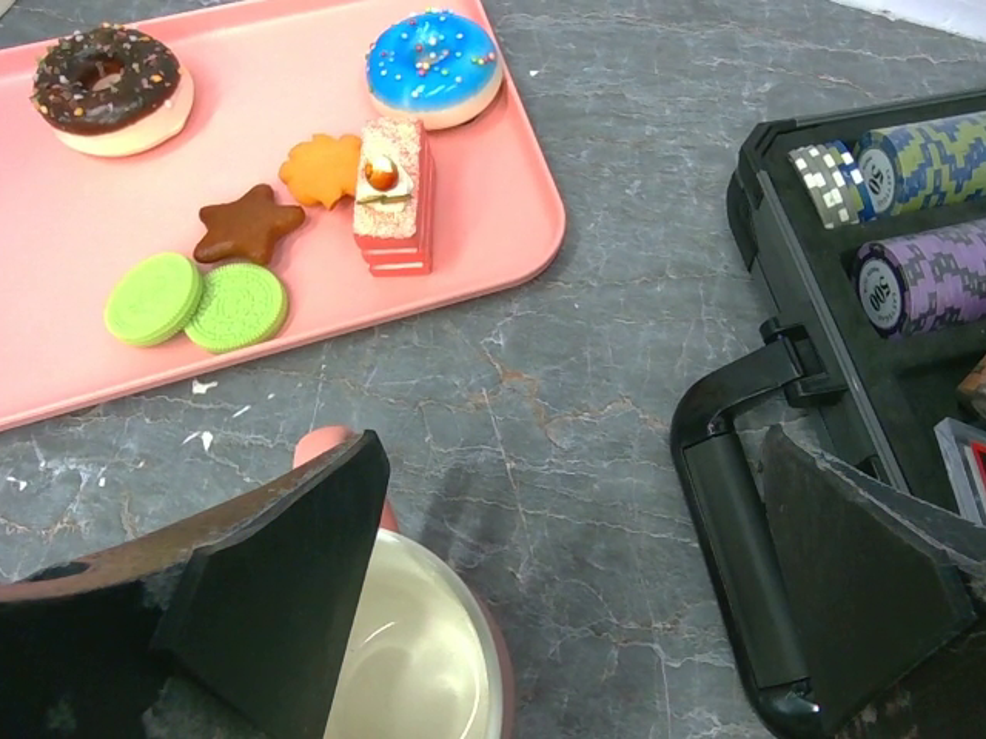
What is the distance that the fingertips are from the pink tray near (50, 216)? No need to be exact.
The pink tray near (50, 216) is located 32 centimetres from the end effector's fingertips.
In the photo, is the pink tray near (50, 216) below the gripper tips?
No.
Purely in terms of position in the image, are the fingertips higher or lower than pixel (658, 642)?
In the image, the fingertips appear higher than pixel (658, 642).
